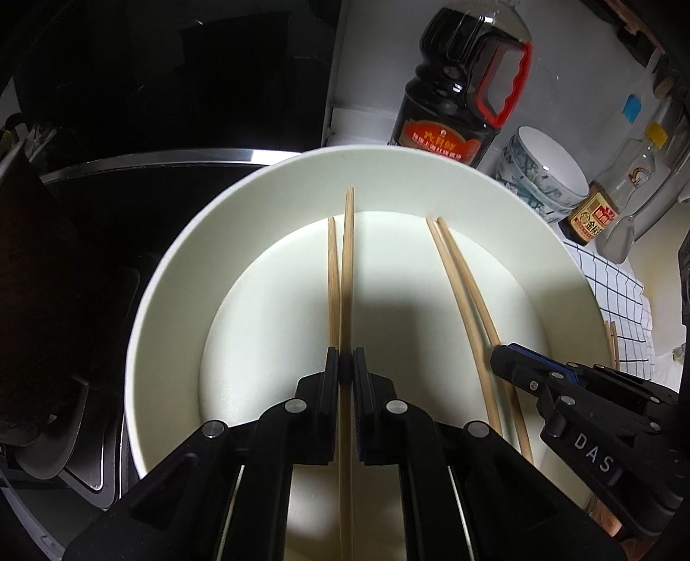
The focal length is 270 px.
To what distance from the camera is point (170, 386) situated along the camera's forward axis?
3.96 inches

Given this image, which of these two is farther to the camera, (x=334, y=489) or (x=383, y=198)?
(x=383, y=198)

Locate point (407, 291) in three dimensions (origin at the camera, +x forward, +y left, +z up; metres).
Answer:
(0.176, -0.042, -0.002)

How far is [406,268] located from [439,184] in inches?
2.77

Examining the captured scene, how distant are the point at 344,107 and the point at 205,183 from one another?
188mm

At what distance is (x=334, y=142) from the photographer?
0.948 ft

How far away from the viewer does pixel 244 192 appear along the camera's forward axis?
12.8 centimetres

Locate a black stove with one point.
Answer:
(86, 216)

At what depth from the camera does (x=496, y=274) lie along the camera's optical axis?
0.198m

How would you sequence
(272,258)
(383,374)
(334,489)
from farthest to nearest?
(272,258)
(383,374)
(334,489)

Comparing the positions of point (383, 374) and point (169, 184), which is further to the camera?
point (169, 184)

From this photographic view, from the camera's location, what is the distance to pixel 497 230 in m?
0.189

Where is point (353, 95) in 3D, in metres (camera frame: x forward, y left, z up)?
(0.261, -0.010, 0.235)

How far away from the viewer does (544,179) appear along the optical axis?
199 millimetres

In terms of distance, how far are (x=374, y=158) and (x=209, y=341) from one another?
157mm

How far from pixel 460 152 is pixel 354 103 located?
158mm

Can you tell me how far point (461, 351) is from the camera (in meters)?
0.162

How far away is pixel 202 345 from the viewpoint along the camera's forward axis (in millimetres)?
136

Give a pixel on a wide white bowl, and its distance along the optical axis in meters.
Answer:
(173, 259), 0.101 meters

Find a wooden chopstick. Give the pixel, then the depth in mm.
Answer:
(347,259), 173 mm
